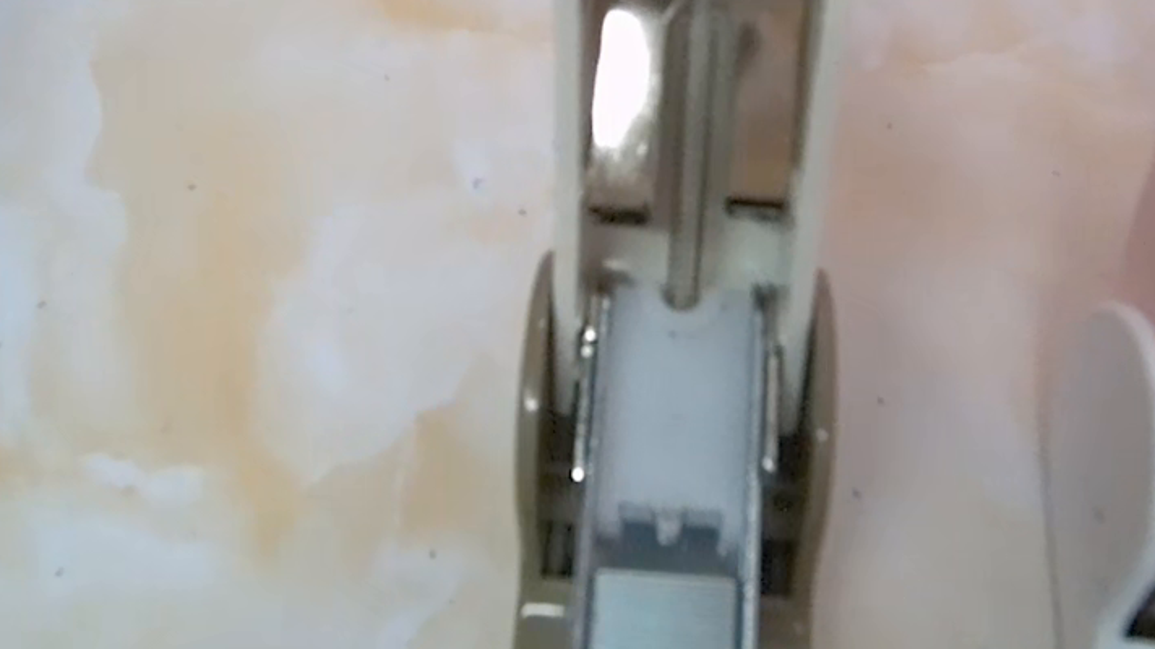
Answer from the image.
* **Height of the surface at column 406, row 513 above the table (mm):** 0
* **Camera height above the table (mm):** 114
